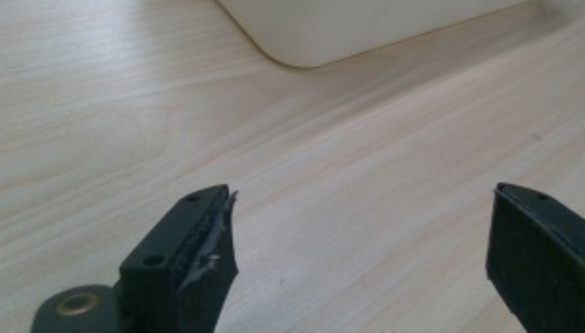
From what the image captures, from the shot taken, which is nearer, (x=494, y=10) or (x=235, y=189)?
(x=235, y=189)

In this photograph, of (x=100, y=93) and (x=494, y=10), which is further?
(x=494, y=10)

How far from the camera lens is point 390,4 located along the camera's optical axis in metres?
0.219

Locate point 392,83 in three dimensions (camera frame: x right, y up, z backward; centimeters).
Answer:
(5.6, 4.7, -23.8)

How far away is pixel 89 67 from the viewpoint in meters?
0.201

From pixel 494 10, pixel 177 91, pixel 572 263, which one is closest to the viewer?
pixel 572 263

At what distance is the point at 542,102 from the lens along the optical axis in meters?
0.258

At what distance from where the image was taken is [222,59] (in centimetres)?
22.2

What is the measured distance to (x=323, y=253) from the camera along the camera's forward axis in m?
0.166

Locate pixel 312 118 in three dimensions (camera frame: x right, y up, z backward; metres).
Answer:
(0.010, 0.023, -0.209)

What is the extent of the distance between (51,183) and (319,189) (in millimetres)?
104

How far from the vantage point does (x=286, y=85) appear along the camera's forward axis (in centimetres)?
21.9

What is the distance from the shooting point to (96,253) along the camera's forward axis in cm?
15.1

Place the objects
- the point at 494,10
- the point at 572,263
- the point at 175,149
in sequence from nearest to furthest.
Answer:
the point at 572,263
the point at 175,149
the point at 494,10

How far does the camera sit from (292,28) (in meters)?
0.204

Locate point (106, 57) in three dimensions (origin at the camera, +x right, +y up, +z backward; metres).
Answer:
(-0.086, 0.051, -0.207)

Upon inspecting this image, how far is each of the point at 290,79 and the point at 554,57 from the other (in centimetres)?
20.4

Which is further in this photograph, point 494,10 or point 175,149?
point 494,10

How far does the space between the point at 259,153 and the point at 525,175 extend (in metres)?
0.140

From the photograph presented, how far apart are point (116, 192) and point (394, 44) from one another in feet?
0.600

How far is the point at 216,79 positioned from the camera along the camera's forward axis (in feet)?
0.698

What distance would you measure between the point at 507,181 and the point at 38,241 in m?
0.207

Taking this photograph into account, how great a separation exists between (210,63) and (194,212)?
0.479 ft
